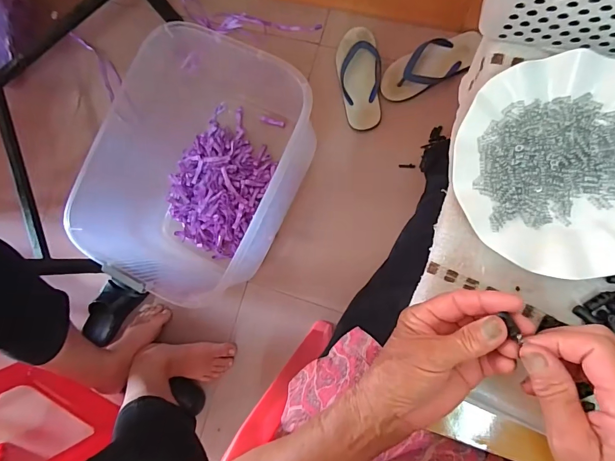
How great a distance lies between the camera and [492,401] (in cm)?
31.6

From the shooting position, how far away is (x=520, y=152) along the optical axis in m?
0.313

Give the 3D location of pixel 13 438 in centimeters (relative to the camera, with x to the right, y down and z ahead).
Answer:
(-76.7, 54.3, 97.3)

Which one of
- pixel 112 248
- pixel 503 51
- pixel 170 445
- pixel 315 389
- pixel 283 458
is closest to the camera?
pixel 283 458

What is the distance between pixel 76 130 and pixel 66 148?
6.3 cm

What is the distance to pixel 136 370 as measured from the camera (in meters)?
0.775

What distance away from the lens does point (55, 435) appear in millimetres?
1084

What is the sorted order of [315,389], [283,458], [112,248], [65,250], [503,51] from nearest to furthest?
[283,458], [503,51], [315,389], [112,248], [65,250]

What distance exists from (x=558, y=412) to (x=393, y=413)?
0.108m

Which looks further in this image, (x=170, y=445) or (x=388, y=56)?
(x=388, y=56)

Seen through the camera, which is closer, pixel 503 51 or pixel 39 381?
pixel 503 51

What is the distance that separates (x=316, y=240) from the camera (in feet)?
2.864

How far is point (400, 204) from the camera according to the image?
2.776ft

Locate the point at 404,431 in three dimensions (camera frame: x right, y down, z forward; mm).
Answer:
(76, 158, 284)

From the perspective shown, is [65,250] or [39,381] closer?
[39,381]

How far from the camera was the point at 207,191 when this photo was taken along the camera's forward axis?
34.08 inches

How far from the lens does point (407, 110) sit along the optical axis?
829 mm

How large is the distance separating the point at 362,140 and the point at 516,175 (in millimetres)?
562

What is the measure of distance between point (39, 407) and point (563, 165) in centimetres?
131.6

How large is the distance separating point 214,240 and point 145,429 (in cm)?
41.9

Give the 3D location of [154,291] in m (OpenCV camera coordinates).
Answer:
(-0.276, 0.111, 0.675)

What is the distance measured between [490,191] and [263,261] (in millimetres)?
627

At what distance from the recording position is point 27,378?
31.95 inches
